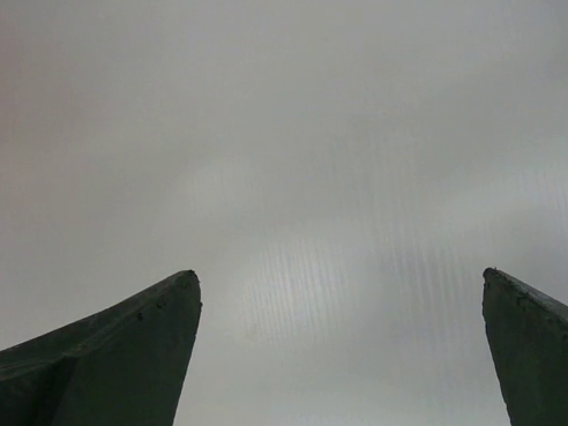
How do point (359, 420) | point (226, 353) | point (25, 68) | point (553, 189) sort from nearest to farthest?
point (553, 189) → point (359, 420) → point (226, 353) → point (25, 68)

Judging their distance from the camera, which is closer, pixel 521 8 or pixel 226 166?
pixel 521 8

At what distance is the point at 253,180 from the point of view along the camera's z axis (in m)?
0.33

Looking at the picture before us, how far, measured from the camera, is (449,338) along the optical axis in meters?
0.27

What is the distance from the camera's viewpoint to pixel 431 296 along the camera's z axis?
27.1 cm

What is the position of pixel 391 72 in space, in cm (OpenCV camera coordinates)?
(6.4, -8.3, 28.9)

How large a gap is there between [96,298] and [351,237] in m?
0.20

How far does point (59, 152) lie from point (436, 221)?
29.4 cm

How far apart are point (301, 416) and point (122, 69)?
273 mm

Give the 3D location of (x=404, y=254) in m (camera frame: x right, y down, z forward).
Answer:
(0.069, 0.024, 0.279)

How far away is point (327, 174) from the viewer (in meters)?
0.30

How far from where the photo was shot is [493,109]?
0.26 meters

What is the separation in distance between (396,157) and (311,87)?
0.07 m

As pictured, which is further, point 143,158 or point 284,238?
point 143,158

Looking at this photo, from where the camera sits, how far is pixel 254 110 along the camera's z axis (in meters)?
0.33

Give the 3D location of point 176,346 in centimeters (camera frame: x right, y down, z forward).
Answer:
(-2.7, 3.4, 13.1)

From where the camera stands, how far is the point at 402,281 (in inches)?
10.99

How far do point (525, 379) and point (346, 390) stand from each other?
19.5 cm

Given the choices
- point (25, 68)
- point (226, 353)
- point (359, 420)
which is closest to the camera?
point (359, 420)

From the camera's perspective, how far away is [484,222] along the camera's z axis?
0.26 m

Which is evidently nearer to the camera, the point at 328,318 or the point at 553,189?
the point at 553,189

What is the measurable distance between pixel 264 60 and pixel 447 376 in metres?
0.22

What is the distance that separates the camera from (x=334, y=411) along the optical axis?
0.29m
